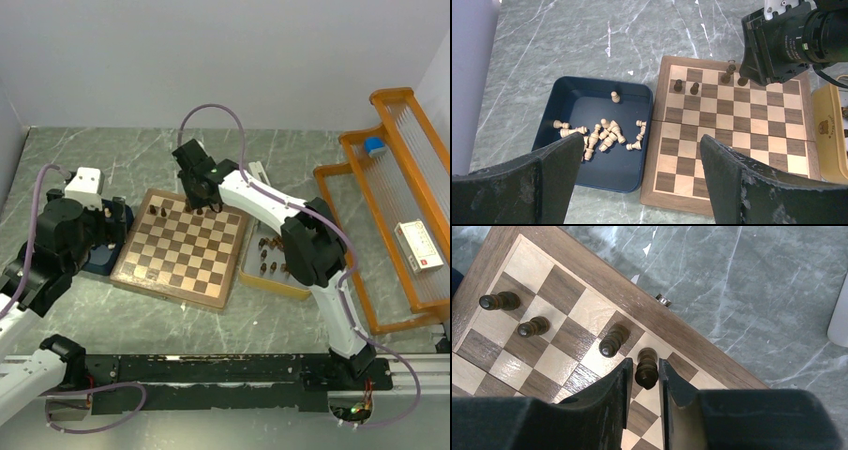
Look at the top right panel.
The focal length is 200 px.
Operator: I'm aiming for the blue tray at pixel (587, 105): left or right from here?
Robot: Left.
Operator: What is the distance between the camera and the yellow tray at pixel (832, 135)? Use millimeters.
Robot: ~336 mm.
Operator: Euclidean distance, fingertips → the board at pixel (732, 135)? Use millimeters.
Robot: ~257 mm.
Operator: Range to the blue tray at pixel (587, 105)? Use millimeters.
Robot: ~412 mm.
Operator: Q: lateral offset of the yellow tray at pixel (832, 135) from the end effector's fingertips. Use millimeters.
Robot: Right 314 mm.
